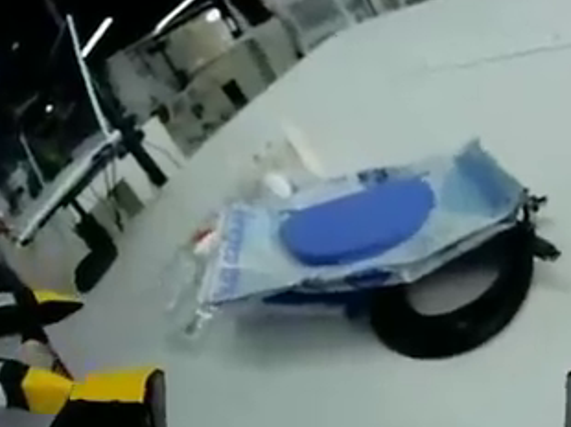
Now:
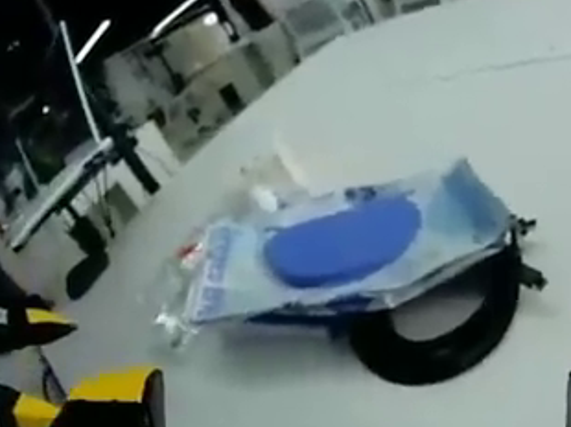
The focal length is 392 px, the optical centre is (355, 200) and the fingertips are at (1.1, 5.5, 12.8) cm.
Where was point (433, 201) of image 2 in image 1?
[446, 181]
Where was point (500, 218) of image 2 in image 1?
[514, 194]
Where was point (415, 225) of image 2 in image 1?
[429, 204]
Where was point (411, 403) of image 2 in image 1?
[426, 379]
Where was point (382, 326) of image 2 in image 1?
[398, 301]
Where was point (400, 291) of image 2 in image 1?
[417, 265]
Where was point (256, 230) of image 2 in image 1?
[270, 214]
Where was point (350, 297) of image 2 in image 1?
[368, 272]
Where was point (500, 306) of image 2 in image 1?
[514, 280]
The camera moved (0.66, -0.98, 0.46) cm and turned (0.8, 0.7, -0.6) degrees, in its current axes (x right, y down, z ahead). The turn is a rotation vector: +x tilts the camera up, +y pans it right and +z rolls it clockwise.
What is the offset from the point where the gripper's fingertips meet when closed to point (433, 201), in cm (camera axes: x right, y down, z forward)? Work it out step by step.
Match in image 1: (446, 181)
Lens distortion: small
With the camera's turn undone = (446, 181) rotated by (-0.8, -0.7, 0.6) degrees = (441, 187)
Disparity in y = 187 - 201 = -14 px
Pixels from centre = 187 - 200 = -13 px
Depth = (focal length * move down - pixels from centre * move ahead) / disparity = (392 * (-0.98) - (-13) * 0.46) / (-14) = (-384.16 - (-5.98)) / (-14) = -378.18 / (-14) = 27.0 cm
Right of the camera = (x - centre x) * depth / focal length = (433 - 355) * 27.0 / 392 = 5.4 cm
Down from the camera = (y - centre y) * depth / focal length = (201 - 200) * 27.0 / 392 = 0.1 cm
From the fingertips = (right, down, depth) - fingertips = (5.4, 0.1, 27.0) - (1.1, 5.5, 12.8) = (4.3, -5.4, 14.2) cm
Is that point where the fingertips would close? no
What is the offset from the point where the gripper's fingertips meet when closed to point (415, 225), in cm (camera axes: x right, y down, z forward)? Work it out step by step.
Match in image 1: (429, 204)
Lens distortion: small
With the camera's turn undone = (429, 204) rotated by (-0.8, -0.7, 0.6) degrees = (424, 210)
Disparity in y = 210 - 225 = -15 px
Pixels from centre = 210 - 200 = 10 px
Depth = (focal length * move down - pixels from centre * move ahead) / disparity = (392 * (-0.98) - 10 * 0.46) / (-15) = (-384.16 - 4.6) / (-15) = -388.76 / (-15) = 25.9 cm
Right of the camera = (x - centre x) * depth / focal length = (415 - 355) * 25.9 / 392 = 4.0 cm
Down from the camera = (y - centre y) * depth / focal length = (225 - 200) * 25.9 / 392 = 1.7 cm
From the fingertips = (right, down, depth) - fingertips = (4.0, 1.7, 25.9) - (1.1, 5.5, 12.8) = (2.9, -3.8, 13.1) cm
Is that point where the fingertips would close? no
